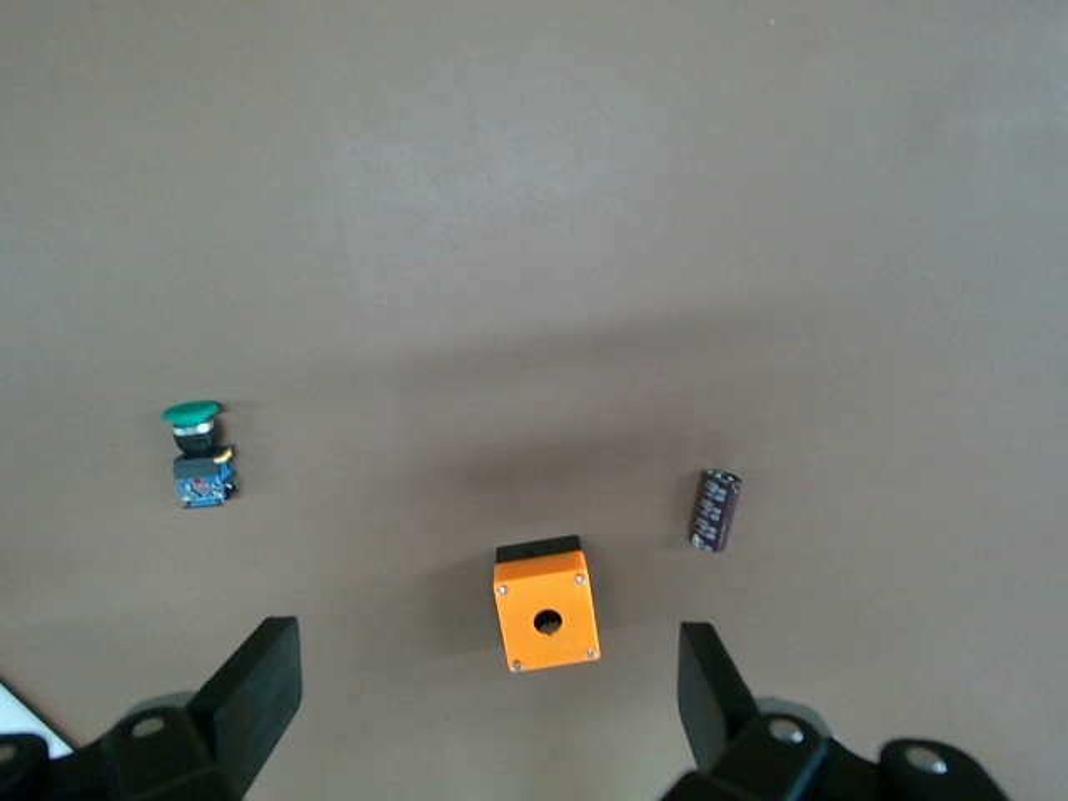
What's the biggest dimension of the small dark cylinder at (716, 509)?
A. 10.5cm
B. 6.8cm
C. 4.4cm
B
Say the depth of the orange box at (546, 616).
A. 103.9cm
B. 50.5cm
B
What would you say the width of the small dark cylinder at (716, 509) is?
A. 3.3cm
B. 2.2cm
A
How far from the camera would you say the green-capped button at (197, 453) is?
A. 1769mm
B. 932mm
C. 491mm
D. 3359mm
C
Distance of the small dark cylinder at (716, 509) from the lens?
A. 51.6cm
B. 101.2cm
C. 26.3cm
A
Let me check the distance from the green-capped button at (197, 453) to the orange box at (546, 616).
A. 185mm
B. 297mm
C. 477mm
B
